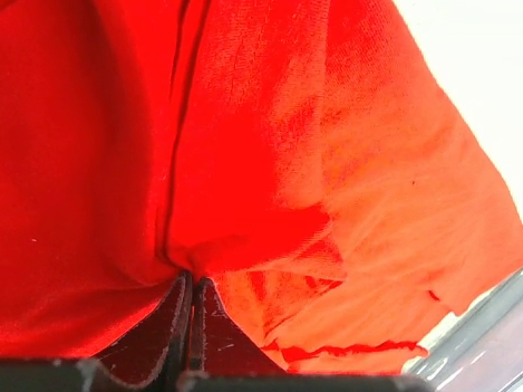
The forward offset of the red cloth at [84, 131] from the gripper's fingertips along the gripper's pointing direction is 0.4 in.
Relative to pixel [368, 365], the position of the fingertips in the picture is higher.
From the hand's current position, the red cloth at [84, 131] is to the left.
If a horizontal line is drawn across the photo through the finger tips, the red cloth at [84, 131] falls above it.
